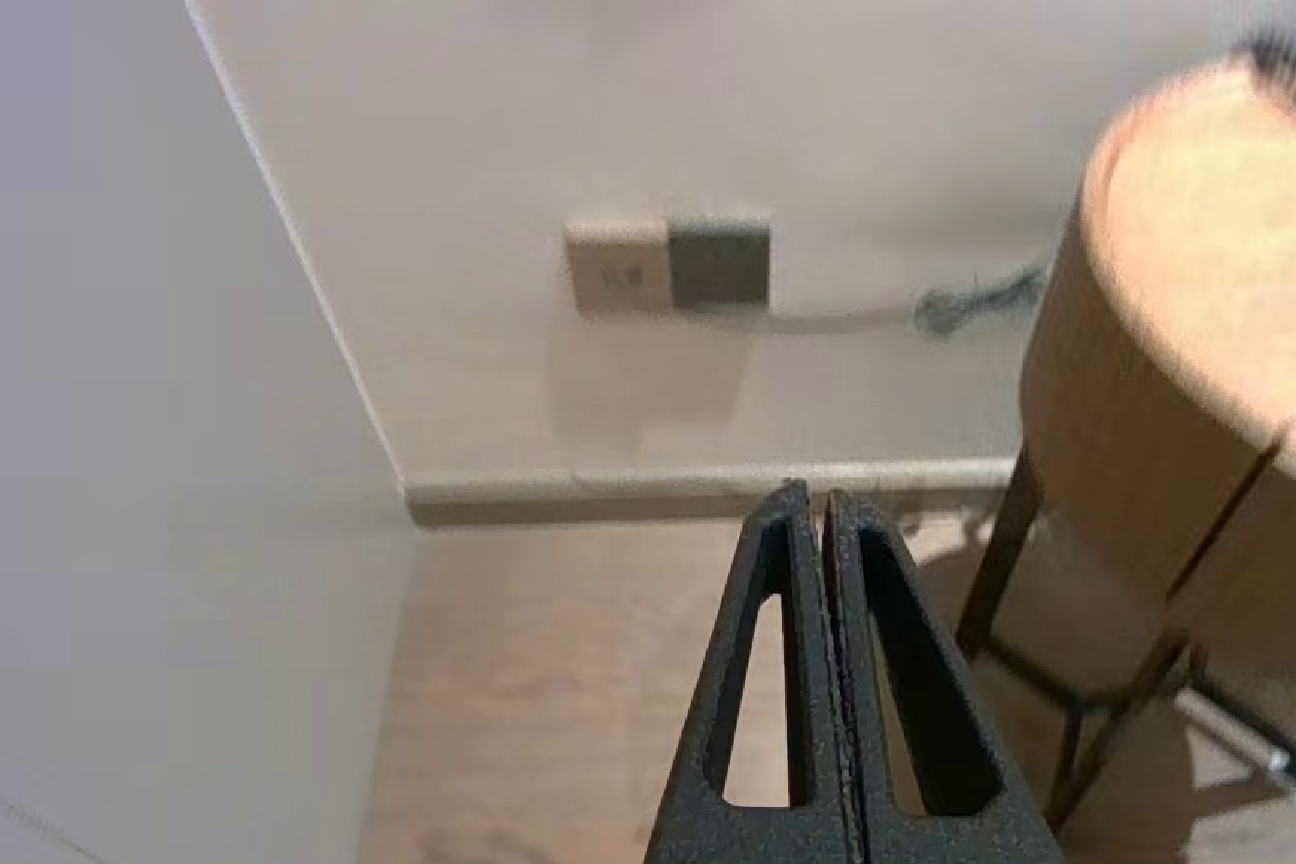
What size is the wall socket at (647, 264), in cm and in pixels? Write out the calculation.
True size ~ 17.2 cm
Opposite edges: (569, 268), (768, 260)
Apparent size = sqrt((768 - 569)**2 + (268 - 260)**2) = 199 px
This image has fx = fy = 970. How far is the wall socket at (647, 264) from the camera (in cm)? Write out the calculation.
Depth = focal length * true size / apparent size = 970 * 17.2 / 199 = 83.8 cm
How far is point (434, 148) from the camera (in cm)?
73.5
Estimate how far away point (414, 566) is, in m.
1.10
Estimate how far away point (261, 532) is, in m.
0.74
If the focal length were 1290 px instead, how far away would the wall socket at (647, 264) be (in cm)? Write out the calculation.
Depth = focal length * true size / apparent size = 1290 * 17.2 / 199 = 111.5 cm
